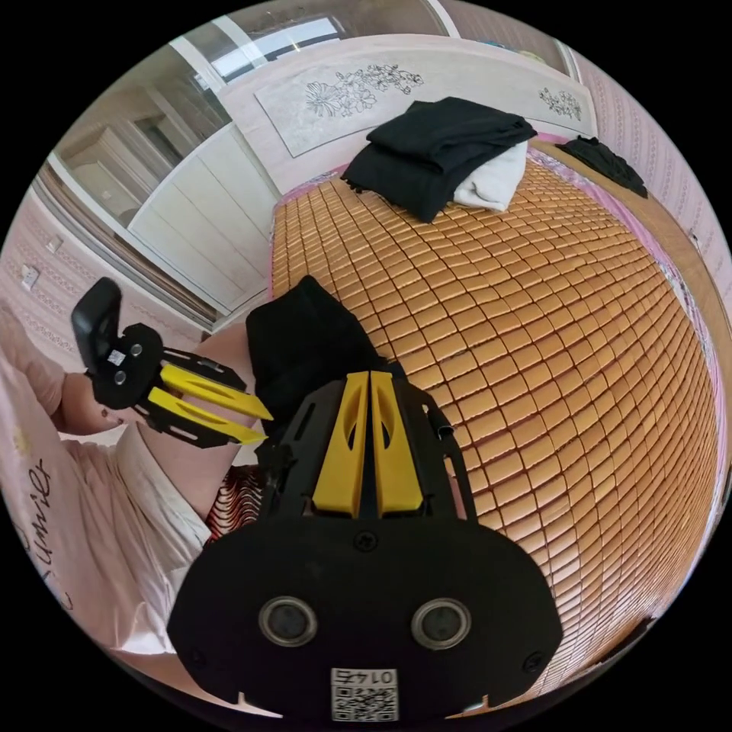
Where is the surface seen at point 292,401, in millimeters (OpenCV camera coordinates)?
(-105, 39, 283)

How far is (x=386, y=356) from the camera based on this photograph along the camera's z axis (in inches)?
10.74

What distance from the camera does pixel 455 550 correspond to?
40mm

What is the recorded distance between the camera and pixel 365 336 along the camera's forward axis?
0.27 meters

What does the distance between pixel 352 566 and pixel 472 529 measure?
1.27 inches

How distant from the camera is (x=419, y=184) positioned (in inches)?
11.39

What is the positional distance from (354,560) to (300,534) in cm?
1.5

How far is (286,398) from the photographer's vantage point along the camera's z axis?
28.4 centimetres

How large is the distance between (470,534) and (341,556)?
3.3 cm

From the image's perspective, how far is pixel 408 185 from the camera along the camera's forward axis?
0.994 feet

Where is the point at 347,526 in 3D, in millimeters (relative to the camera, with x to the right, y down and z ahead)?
(-5, 40, 47)

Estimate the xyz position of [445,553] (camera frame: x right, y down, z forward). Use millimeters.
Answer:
(19, 45, 40)

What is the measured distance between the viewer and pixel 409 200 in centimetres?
32.4

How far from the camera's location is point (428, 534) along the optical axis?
4.5 cm

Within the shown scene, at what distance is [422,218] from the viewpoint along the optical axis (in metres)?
0.32

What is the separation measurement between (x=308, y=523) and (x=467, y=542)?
0.138 ft

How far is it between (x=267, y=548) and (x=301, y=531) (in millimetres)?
11
